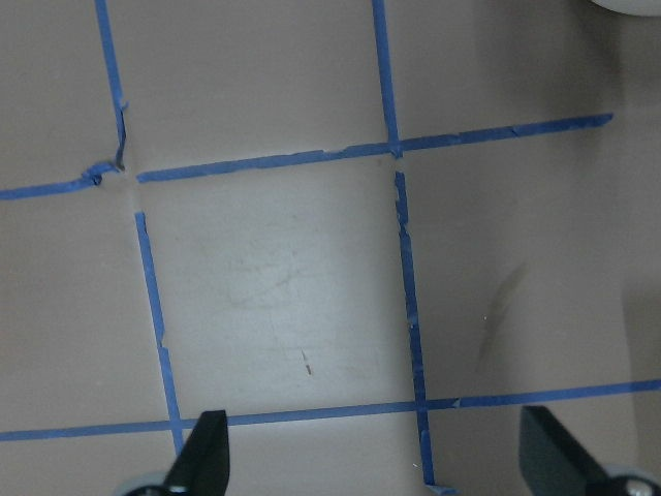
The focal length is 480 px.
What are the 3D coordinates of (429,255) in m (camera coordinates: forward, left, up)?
(0.431, -0.086, -0.005)

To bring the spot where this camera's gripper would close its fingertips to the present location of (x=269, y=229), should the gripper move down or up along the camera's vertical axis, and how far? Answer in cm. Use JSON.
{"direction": "up", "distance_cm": 7.6}

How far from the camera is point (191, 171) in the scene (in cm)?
43.3

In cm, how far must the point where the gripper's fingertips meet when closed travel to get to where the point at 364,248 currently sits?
28.0

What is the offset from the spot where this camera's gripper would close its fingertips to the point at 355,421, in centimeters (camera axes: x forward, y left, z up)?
(29.7, -0.9, -10.6)

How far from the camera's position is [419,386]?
448 millimetres

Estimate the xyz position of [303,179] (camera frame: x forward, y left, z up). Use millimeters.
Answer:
(428, 27, 63)

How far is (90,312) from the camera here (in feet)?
1.506

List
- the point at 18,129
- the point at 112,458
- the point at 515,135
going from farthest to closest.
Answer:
the point at 112,458 → the point at 18,129 → the point at 515,135

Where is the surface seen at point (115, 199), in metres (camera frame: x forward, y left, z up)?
(0.442, 0.201, 0.046)

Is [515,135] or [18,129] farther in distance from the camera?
[18,129]

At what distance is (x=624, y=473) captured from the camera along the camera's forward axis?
1.463 feet

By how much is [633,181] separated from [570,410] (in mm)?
213

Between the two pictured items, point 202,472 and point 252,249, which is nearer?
point 202,472

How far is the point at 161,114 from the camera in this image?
428 mm

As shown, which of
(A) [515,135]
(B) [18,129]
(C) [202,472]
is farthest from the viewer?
(B) [18,129]

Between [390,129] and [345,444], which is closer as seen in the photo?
[390,129]

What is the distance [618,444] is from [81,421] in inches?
20.35

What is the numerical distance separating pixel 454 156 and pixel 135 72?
0.954 feet

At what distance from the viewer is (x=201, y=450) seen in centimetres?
12.1

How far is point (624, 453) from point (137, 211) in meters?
0.504

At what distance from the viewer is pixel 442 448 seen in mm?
456

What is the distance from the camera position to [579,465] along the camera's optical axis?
11.2 cm

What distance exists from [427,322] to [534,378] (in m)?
0.111

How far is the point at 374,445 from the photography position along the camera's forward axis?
1.508 feet

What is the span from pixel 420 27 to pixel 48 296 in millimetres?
422

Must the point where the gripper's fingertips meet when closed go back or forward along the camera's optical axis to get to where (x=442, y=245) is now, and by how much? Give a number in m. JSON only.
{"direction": "forward", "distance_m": 0.268}
